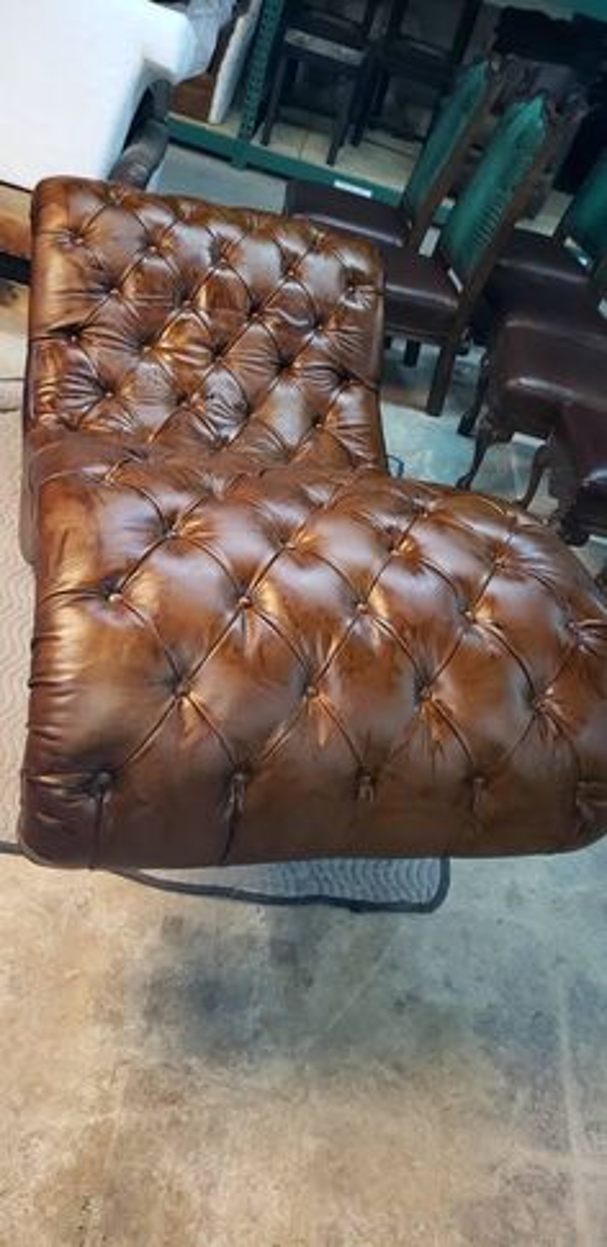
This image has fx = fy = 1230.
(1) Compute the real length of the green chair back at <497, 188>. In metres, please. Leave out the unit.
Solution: 0.59
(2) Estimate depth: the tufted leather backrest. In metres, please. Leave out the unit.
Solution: 2.73
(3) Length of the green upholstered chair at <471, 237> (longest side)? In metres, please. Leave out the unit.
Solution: 1.02
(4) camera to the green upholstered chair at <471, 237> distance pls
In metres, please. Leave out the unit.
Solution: 3.82
